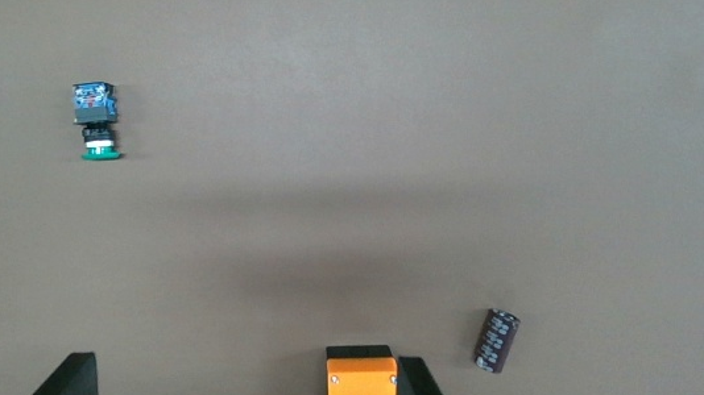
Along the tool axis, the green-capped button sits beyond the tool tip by 367 mm.
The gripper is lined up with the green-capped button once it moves 174 mm left and 85 mm up.
